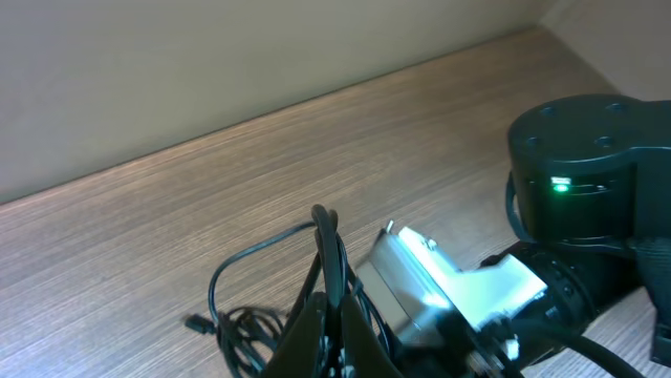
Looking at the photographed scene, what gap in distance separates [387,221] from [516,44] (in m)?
0.565

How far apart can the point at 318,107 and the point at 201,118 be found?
0.185 metres

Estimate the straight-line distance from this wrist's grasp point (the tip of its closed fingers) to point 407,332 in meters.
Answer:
0.053

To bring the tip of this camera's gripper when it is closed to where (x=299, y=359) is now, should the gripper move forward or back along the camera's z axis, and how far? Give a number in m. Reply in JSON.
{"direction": "back", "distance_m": 0.036}

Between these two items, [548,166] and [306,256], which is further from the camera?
[306,256]

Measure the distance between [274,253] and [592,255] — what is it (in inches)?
13.47

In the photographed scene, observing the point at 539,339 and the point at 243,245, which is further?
the point at 243,245

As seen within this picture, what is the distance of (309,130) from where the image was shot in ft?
1.782

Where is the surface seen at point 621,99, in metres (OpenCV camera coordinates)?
(0.136, -0.043, 0.160)

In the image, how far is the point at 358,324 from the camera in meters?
0.073

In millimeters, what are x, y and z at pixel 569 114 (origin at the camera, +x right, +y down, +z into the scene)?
(115, -37, 165)

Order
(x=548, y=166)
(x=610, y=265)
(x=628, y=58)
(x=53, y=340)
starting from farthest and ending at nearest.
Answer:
(x=628, y=58), (x=53, y=340), (x=610, y=265), (x=548, y=166)

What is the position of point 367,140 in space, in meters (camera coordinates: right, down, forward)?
(0.051, -0.081, 0.554)

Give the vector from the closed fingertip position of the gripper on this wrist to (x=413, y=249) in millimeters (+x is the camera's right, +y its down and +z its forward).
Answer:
(33, -9, 46)

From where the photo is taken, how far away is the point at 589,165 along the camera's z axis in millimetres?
143

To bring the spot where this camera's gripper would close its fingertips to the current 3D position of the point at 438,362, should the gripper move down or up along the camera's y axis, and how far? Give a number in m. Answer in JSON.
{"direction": "down", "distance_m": 0.051}

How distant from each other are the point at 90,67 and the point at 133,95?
5.6 centimetres

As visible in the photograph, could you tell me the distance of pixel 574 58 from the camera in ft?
2.536

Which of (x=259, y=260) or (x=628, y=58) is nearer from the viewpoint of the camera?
(x=259, y=260)

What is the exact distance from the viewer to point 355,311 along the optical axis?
0.261 feet

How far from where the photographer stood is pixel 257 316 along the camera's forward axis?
0.390m

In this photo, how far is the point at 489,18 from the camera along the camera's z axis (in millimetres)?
685

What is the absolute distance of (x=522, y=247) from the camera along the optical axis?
0.196 m

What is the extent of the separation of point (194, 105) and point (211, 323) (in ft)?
0.929

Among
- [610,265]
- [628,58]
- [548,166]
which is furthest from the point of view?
[628,58]

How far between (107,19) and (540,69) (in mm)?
782

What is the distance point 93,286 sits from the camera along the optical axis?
1.268ft
